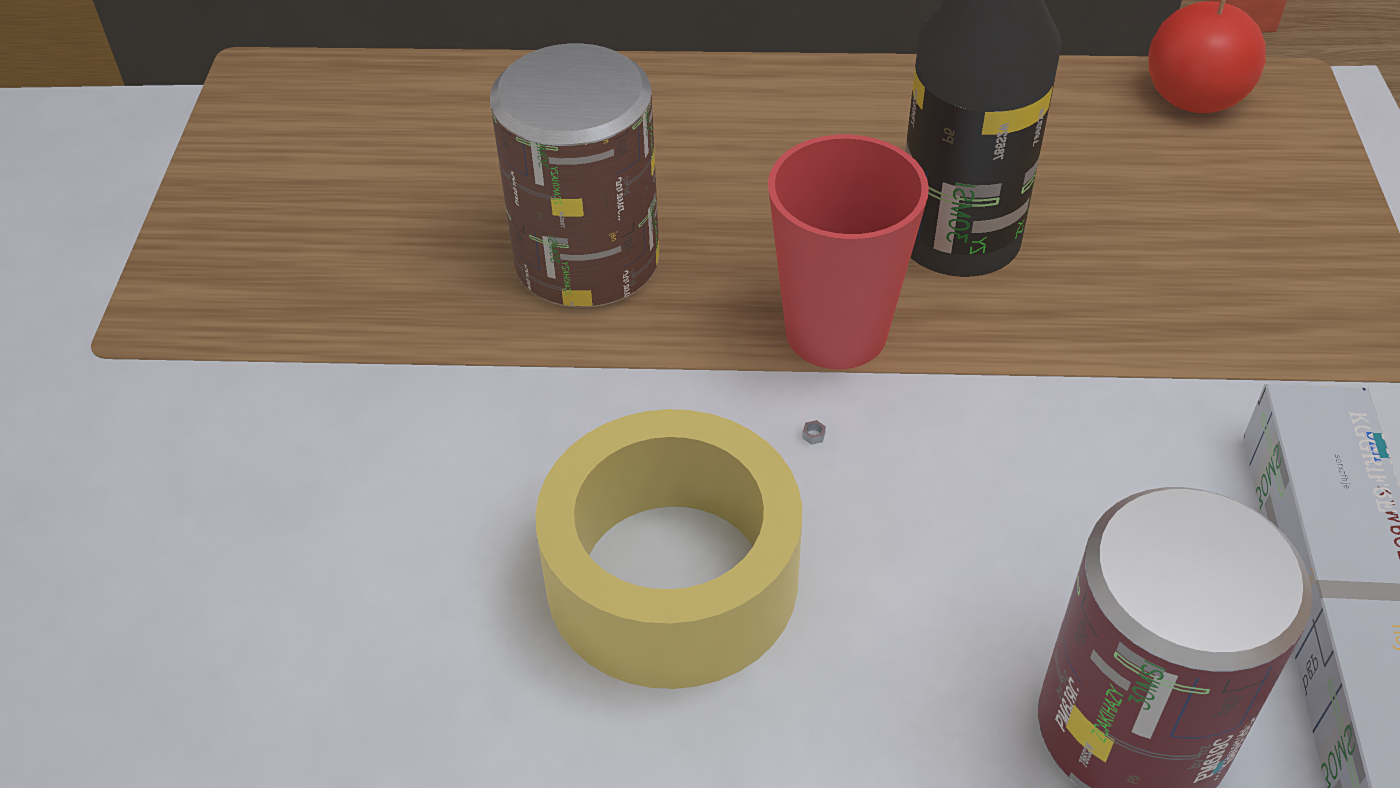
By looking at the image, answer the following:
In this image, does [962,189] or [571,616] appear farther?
[962,189]

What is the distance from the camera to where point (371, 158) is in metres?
0.806

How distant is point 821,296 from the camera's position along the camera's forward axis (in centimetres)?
65.4

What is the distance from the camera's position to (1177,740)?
0.500m

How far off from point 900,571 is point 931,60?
230 mm

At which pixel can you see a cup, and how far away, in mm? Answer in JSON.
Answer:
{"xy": [838, 269], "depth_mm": 636}

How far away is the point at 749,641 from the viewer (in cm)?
57.7

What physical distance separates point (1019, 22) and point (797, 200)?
0.411ft

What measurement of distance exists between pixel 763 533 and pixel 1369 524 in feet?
0.801

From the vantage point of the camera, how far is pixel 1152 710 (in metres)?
0.491

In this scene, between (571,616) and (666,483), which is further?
(666,483)

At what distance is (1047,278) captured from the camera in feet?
2.412

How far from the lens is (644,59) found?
2.833ft

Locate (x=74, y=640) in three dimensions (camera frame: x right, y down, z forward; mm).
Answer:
(-259, 102, 603)

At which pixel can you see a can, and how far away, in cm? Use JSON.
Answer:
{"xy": [578, 173], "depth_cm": 65.7}

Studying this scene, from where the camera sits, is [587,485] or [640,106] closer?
[587,485]

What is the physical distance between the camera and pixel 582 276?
70.5 centimetres

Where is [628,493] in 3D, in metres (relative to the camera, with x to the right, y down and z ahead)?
(-0.031, 0.043, 0.629)

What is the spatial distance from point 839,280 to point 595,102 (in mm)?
137
